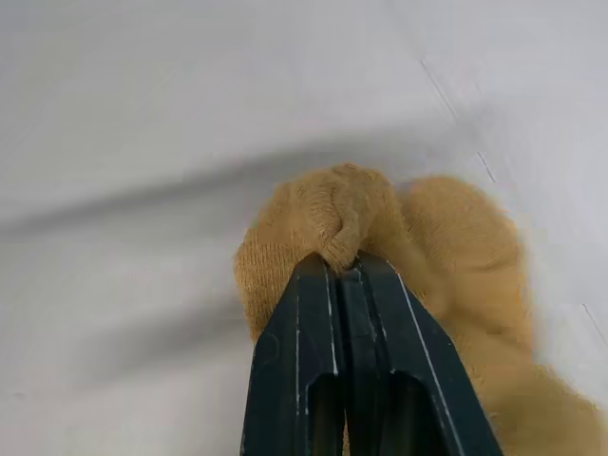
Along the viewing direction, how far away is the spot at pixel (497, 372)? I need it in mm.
About 103mm from the camera.
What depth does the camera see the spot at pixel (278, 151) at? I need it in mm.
Somewhere near 152mm.
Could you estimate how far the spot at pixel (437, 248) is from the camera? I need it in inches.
Maybe 4.5in.
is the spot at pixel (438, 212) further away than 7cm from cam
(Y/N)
Y
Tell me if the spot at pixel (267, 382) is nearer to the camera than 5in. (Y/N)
Y
